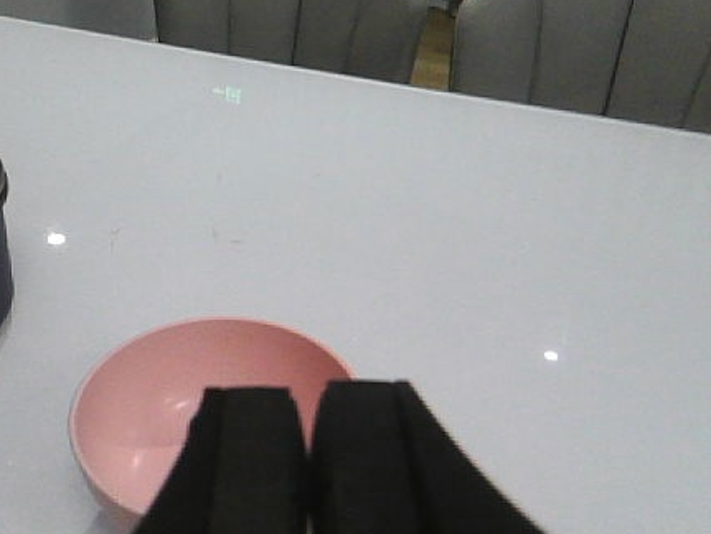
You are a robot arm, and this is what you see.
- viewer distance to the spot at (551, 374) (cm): 51
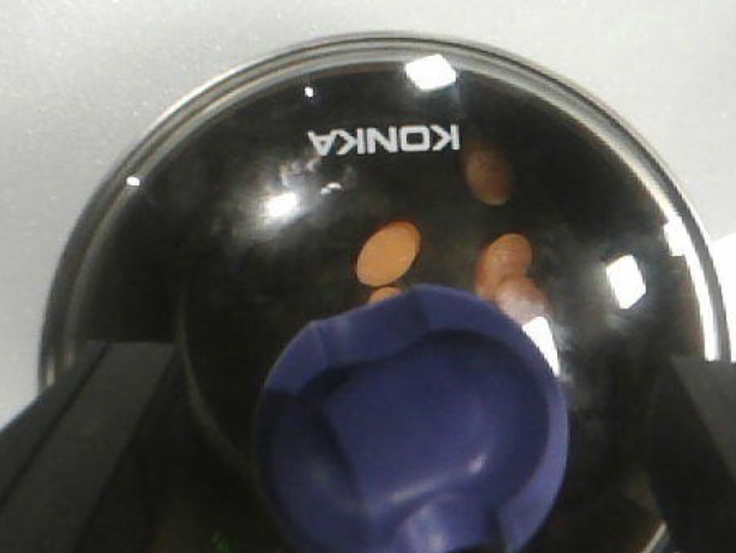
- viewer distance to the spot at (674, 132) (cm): 29
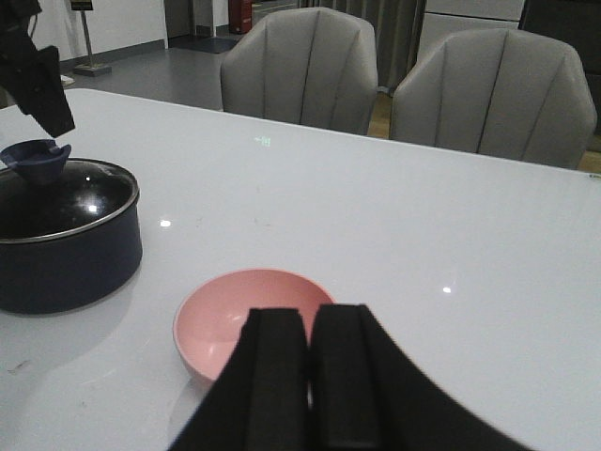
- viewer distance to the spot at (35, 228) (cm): 41
